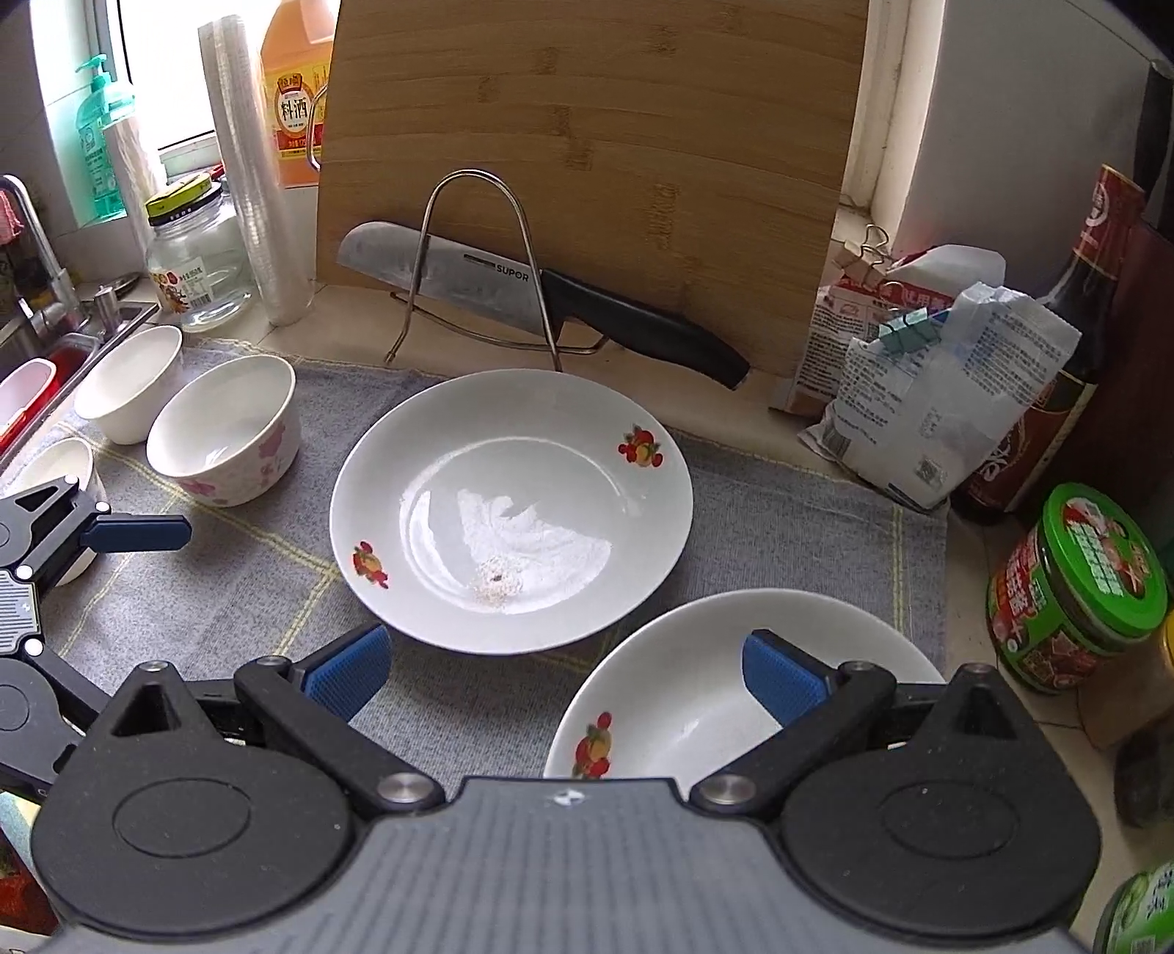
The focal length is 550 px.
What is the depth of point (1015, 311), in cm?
19.6
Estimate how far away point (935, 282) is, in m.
0.261
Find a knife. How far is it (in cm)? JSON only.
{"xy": [495, 286], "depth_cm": 32.0}
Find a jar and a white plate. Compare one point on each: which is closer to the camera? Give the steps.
Jar: pixel (197, 260), depth: about 39.1 cm
White plate: pixel (495, 521), depth: about 28.9 cm
Comparison: 28.9 < 39.1
Closer to the camera: white plate
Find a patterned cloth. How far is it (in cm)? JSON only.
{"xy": [254, 584], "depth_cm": 26.5}
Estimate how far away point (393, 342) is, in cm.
40.8
